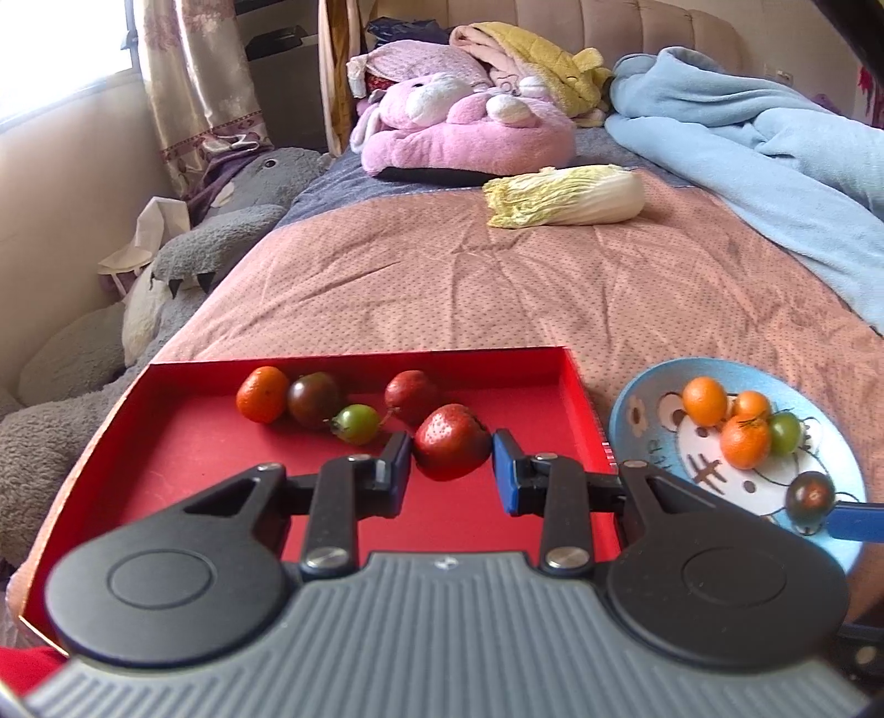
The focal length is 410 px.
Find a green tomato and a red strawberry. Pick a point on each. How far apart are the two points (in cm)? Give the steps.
Green tomato: pixel (357, 425), depth ≈ 24.0 cm
Red strawberry: pixel (451, 439), depth ≈ 13.8 cm
Gap across the image ≈ 5.8 cm
Depth gap = 24.0 - 13.8 = 10.2 cm
Straight-line distance = sqrt(gap across the image^2 + depth gap^2) = sqrt(5.8^2 + 10.2^2) = 11.7 cm
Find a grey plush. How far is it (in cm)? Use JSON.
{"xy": [221, 231], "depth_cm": 76.9}
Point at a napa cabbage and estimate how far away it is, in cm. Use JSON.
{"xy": [563, 195], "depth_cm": 46.8}
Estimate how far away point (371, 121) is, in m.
0.682
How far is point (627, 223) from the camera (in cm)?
48.4
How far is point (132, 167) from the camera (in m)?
0.994
